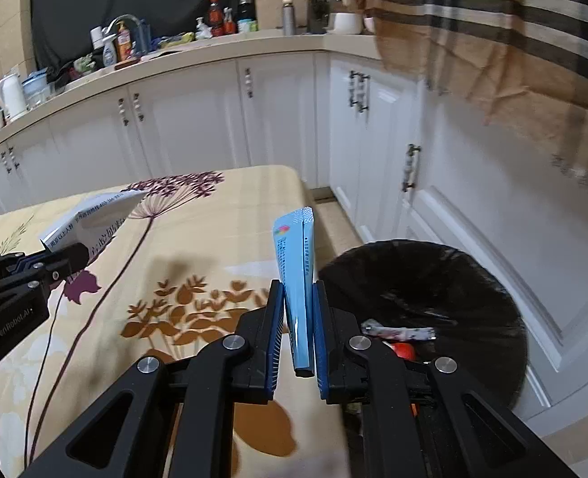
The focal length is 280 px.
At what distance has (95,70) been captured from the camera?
108.7 centimetres

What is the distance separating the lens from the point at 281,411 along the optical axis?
5.64 inches

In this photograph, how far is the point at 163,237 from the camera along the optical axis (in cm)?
27.2

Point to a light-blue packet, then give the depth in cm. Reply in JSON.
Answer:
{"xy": [295, 268], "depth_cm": 12.3}

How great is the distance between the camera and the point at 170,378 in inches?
2.70

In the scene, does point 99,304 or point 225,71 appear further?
point 225,71

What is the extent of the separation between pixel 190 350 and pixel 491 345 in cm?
31.8

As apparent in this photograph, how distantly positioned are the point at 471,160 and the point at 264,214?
1.181 ft

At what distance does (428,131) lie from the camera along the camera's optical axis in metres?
0.481

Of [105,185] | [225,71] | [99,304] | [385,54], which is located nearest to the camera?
[99,304]

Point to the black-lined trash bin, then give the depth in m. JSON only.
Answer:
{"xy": [454, 273], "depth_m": 0.328}

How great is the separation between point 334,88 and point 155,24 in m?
1.130

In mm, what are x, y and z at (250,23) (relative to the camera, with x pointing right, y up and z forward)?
(-247, 1168, 1164)

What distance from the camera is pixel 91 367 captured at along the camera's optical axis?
159mm

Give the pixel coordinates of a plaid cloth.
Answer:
(522, 21)

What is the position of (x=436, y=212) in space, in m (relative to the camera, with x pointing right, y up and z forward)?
(0.298, 0.052, 0.526)

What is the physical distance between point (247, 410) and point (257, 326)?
0.308ft

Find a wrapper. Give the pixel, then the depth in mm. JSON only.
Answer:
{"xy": [400, 332], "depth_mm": 338}

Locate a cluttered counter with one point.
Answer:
(162,48)

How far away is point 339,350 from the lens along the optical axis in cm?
8.0

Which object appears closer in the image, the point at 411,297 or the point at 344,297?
the point at 344,297

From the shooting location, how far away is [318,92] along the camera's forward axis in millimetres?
985
